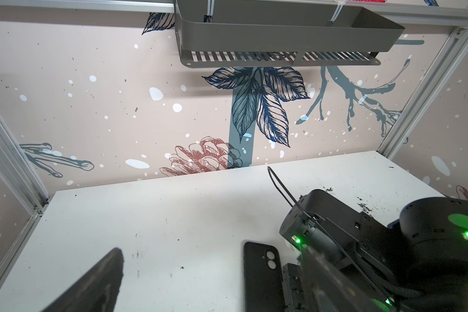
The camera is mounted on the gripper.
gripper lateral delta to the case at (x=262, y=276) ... Right by 10.3 cm.
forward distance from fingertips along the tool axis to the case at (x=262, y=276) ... 15.0 cm.
